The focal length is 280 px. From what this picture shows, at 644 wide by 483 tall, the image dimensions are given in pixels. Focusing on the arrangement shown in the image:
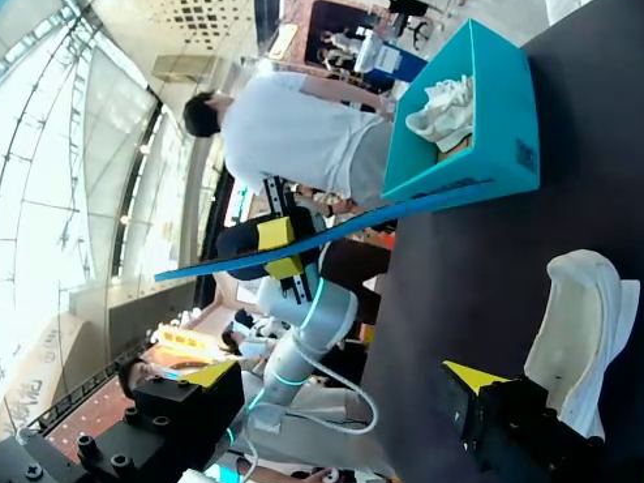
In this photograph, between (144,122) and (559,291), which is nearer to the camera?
(559,291)

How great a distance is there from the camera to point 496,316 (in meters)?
0.36

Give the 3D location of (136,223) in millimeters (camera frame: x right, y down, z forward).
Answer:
(-4053, -474, 4995)

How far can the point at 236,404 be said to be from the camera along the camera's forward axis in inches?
3.73

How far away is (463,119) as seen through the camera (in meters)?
0.47

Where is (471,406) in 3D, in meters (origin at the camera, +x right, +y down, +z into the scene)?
(0.049, 0.053, 0.068)

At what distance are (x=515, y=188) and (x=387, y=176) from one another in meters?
0.34

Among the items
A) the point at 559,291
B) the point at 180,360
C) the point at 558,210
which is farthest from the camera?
the point at 180,360

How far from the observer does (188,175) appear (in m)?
6.12

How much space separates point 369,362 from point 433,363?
40.2 cm

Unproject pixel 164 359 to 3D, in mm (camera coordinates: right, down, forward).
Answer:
(-2903, 2049, 4060)

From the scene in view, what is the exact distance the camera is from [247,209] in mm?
7050

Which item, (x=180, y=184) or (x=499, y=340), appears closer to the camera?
(x=499, y=340)

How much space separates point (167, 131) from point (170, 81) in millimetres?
1206

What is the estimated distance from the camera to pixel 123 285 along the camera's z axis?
4713 mm

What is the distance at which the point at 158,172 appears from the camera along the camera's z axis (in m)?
5.37

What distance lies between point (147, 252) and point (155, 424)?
6.72 metres

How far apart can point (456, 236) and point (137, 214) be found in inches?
245.53

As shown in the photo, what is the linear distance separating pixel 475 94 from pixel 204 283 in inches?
302.81

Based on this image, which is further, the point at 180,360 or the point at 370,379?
the point at 180,360

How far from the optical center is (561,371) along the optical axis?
18.6 cm

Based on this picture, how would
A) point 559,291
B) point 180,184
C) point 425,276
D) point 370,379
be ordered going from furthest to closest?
point 180,184 → point 370,379 → point 425,276 → point 559,291

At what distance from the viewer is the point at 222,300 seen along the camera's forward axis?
6872 millimetres
